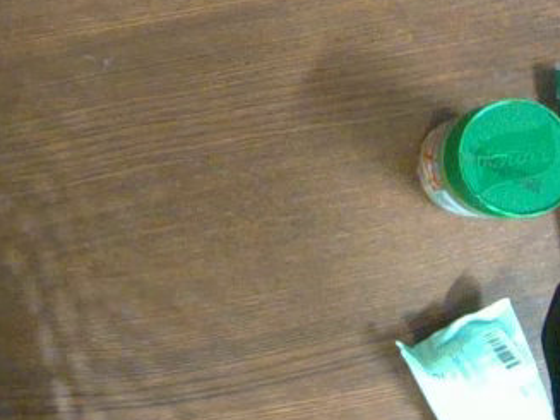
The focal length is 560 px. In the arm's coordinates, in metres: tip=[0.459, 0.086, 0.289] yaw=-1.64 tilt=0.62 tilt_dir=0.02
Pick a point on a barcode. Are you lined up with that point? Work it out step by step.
Barcode: pixel (507, 357)
Going straight down, the gripper lands at: (258, 250)
Offset right in the image ≈ 0.154 m
Offset up in the image ≈ -0.062 m
Image right, in the arm's axes = (cos(yaw), sin(yaw)) = (cos(-1.64), sin(-1.64)) = (-0.069, -0.998)
Image up, in the arm's axes = (-sin(yaw), cos(yaw)) = (0.998, -0.069)
Move = offset right * image right + offset up * image up = 0.154 * (-0.069, -0.998) + (-0.062) * (0.998, -0.069) = (-0.073, -0.149) m
Target = tip + move = (0.459, 0.086) + (-0.073, -0.149) = (0.386, -0.063) m
Length of the move = sqrt((-0.073)^2 + (-0.149)^2) = 0.166 m
Lined up (within 0.02 m)? 0.166 >= 0.02, so no
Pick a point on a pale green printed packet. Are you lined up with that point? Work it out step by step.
Pale green printed packet: pixel (473, 364)
Going straight down, the gripper lands at: (258, 250)
Offset right in the image ≈ 0.133 m
Offset up in the image ≈ -0.066 m
Image right, in the arm's axes = (cos(yaw), sin(yaw)) = (cos(-1.64), sin(-1.64)) = (-0.069, -0.998)
Image up, in the arm's axes = (-sin(yaw), cos(yaw)) = (0.998, -0.069)
Move = offset right * image right + offset up * image up = 0.133 * (-0.069, -0.998) + (-0.066) * (0.998, -0.069) = (-0.075, -0.128) m
Target = tip + move = (0.459, 0.086) + (-0.075, -0.128) = (0.384, -0.042) m
Length of the move = sqrt((-0.075)^2 + (-0.128)^2) = 0.148 m
Lined up (within 0.02 m)? 0.148 >= 0.02, so no
